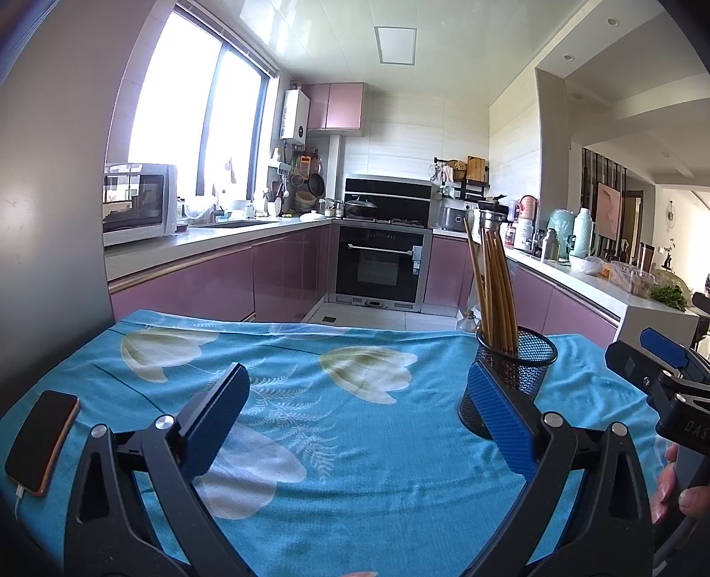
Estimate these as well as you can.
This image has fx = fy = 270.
Would the oven at x=380, y=267 make it through a 0.6 m-wide passage? No.
closer to camera: the oven at x=380, y=267 or the blue flowered cloth at x=349, y=465? The blue flowered cloth.
